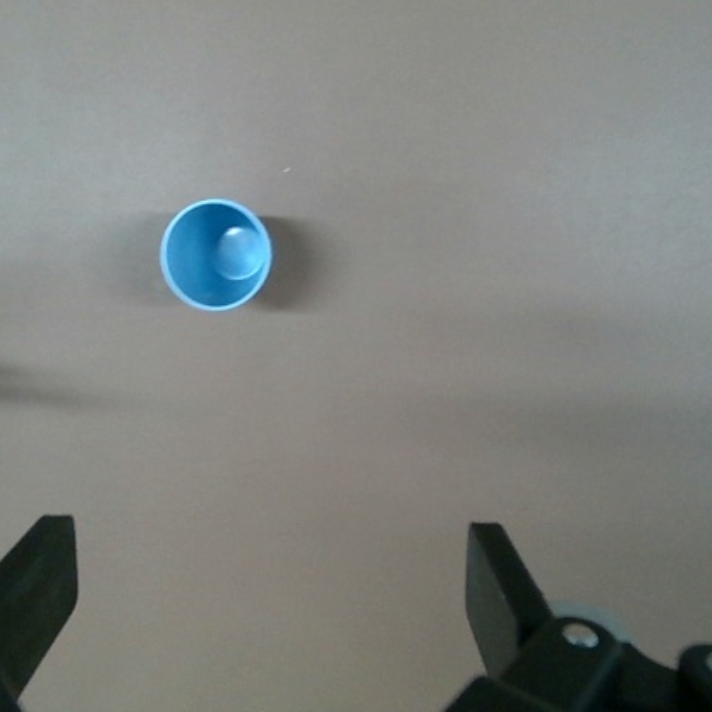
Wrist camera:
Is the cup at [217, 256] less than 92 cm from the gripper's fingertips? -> yes
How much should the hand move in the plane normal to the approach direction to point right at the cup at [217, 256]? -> 7.4 cm to the left; 7.0 cm up
